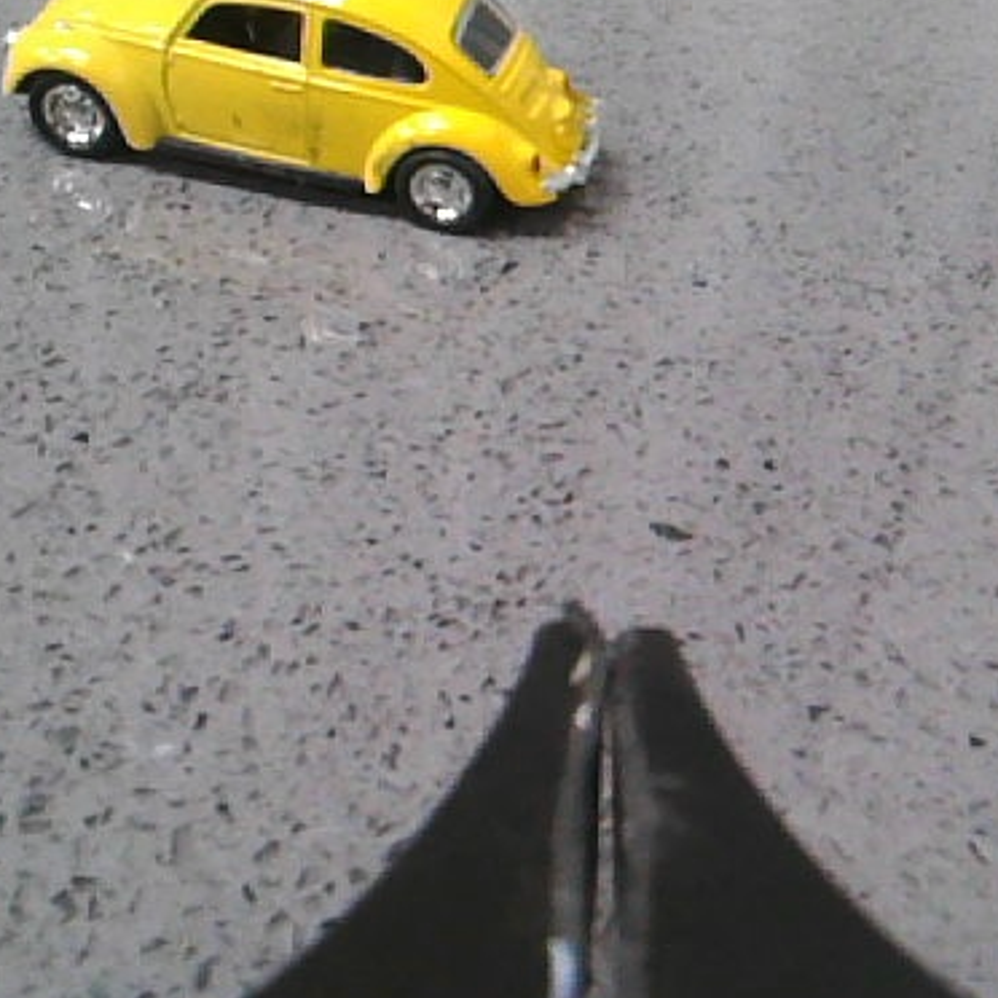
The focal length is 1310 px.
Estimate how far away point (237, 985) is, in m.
0.13
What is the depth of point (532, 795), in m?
0.08
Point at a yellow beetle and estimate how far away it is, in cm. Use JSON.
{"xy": [301, 71], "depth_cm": 23.2}
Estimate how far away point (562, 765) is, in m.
0.09
